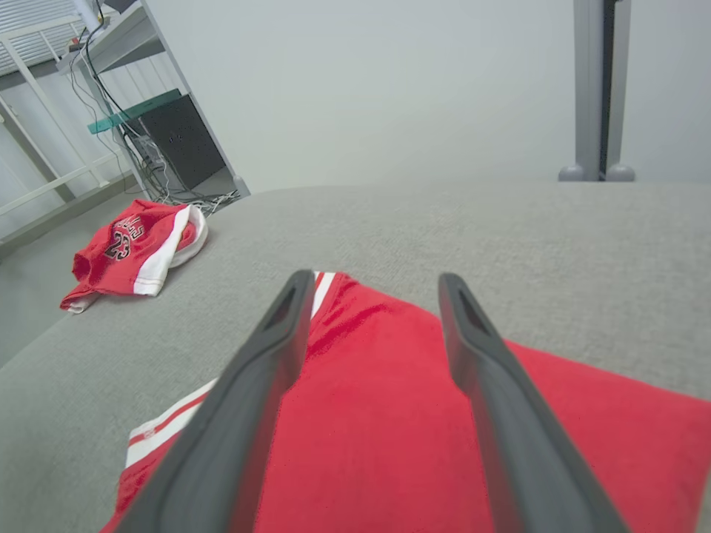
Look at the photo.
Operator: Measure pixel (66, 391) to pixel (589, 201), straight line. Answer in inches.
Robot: 17.6 in.
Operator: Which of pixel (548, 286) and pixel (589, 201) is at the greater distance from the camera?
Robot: Pixel (589, 201).
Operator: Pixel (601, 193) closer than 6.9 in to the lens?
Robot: Nope.
